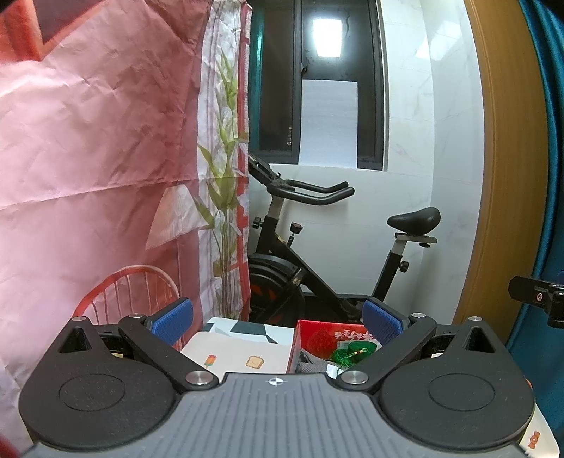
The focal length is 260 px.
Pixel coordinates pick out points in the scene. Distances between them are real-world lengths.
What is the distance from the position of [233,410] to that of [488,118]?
1011 millimetres

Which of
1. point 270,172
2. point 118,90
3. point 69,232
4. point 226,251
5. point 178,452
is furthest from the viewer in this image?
point 270,172

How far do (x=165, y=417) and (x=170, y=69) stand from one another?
596mm

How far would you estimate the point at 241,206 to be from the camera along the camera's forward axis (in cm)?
98.0

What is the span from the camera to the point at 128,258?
41.7 cm

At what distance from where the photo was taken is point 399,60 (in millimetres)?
1073

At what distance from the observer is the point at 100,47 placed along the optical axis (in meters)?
0.247

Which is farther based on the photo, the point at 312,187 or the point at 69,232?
the point at 312,187

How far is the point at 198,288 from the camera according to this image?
2.364 feet

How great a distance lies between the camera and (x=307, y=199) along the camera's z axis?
89.1 cm

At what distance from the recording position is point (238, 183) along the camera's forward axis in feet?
2.992

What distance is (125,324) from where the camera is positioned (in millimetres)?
84

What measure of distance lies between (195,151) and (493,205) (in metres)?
0.923

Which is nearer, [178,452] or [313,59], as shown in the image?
[178,452]

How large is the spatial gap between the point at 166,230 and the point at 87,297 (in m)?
0.248

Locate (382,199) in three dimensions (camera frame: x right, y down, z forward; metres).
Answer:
(0.555, -0.203, 1.301)

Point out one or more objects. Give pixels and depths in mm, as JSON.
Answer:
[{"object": "white cloth", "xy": [243, 356], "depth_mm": 644}, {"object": "red box", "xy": [317, 335], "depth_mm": 604}, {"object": "exercise bike", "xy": [313, 283], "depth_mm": 1189}]

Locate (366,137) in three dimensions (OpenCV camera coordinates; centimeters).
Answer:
(50.9, -56.8, 136.2)
